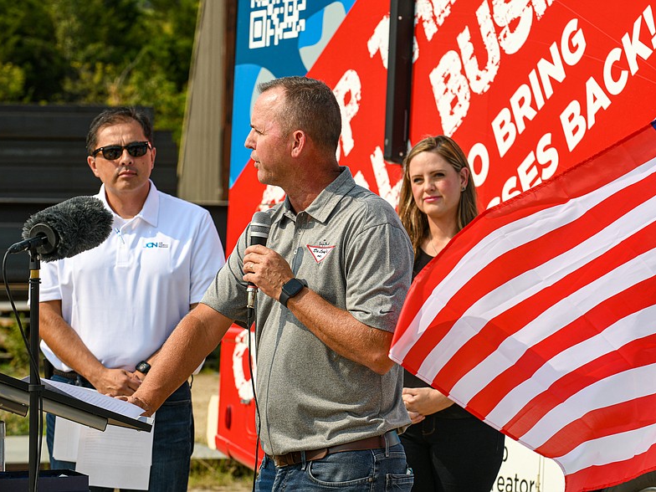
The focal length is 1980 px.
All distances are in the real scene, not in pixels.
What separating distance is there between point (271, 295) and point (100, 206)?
951mm

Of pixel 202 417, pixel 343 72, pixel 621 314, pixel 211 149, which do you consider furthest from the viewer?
pixel 211 149

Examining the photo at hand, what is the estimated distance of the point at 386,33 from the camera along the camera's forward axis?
896cm

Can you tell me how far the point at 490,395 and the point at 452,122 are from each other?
2704 mm

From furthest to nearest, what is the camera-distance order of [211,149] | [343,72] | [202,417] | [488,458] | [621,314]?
1. [211,149]
2. [202,417]
3. [343,72]
4. [488,458]
5. [621,314]

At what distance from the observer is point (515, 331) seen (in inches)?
223

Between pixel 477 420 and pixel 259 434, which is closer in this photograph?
pixel 259 434

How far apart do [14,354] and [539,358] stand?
20309 mm

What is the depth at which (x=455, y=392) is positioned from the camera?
18.9 ft

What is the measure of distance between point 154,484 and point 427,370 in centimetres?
233

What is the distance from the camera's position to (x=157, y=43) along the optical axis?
238ft

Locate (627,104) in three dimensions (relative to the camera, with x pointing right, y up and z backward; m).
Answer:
(1.00, 0.47, -6.58)

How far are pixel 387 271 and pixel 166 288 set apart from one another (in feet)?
8.52

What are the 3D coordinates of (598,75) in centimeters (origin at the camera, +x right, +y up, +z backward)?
(94, 59, -686)

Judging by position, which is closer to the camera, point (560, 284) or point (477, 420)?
point (560, 284)

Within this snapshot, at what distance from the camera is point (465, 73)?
8102 mm

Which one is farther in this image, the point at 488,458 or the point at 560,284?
the point at 488,458

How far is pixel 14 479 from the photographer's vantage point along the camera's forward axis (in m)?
5.27

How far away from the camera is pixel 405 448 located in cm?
723

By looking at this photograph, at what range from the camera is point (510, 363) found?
18.6ft

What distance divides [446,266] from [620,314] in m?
0.52

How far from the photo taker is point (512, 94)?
7.63 m

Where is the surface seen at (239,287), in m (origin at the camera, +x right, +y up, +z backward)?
(-0.27, -0.13, -6.12)
